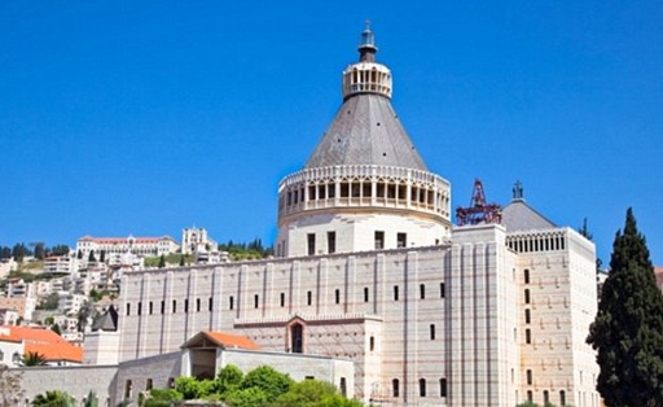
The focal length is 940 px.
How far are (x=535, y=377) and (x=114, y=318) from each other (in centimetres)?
3297

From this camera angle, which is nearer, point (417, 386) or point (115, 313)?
point (417, 386)

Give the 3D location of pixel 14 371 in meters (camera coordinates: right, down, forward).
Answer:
(-20.86, 11.06, 62.90)

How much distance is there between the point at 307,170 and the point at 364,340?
14.1 metres

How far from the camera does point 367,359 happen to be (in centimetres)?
5753

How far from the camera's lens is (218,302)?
65.9 m

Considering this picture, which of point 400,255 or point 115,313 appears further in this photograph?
point 115,313

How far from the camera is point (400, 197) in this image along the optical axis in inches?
2518

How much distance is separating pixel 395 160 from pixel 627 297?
71.2 feet

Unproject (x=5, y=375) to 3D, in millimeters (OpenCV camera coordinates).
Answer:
(-20833, 10985, 61091)

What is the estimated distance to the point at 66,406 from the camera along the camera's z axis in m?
26.9

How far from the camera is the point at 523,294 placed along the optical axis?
2323 inches

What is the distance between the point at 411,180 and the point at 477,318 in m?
12.4

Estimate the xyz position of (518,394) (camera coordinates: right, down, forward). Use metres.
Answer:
(11.43, 11.67, 57.27)

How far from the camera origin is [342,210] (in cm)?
6357

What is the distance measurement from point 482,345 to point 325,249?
1386cm

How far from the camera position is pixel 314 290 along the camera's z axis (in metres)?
62.2

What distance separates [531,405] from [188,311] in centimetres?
2603

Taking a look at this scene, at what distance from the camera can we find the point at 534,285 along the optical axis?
58.9 metres

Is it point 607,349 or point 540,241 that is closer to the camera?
point 607,349

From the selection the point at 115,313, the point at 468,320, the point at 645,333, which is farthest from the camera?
the point at 115,313

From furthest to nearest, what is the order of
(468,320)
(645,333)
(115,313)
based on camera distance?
1. (115,313)
2. (468,320)
3. (645,333)

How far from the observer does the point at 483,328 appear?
2172 inches
